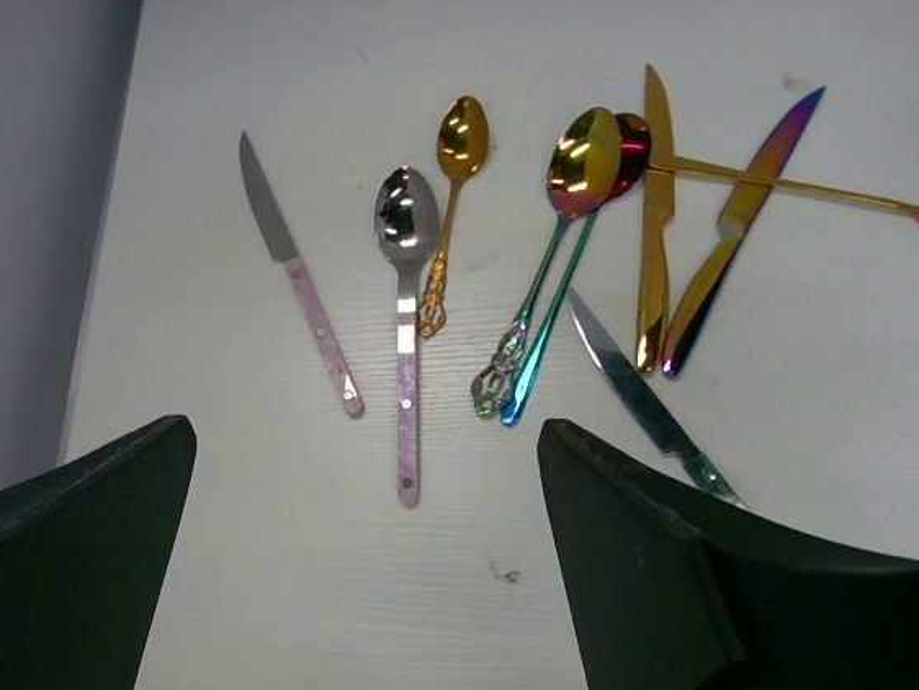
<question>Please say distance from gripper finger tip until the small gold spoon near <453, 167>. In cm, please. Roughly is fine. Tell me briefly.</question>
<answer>Around 31cm to the small gold spoon near <453, 167>.</answer>
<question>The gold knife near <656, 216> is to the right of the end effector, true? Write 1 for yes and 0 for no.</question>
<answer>1</answer>
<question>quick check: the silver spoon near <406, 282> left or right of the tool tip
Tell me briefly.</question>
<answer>Right!</answer>
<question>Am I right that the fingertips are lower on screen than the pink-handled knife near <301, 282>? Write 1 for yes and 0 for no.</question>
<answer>1.</answer>
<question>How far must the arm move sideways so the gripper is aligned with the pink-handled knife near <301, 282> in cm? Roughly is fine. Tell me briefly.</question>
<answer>Roughly 5cm to the left.</answer>
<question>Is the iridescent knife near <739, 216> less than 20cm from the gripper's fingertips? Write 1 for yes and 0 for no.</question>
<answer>0</answer>
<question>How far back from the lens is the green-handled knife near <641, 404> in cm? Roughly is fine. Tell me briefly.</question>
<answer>I'd estimate 36cm.</answer>
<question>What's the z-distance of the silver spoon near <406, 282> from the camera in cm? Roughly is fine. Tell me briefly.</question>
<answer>Around 41cm.</answer>
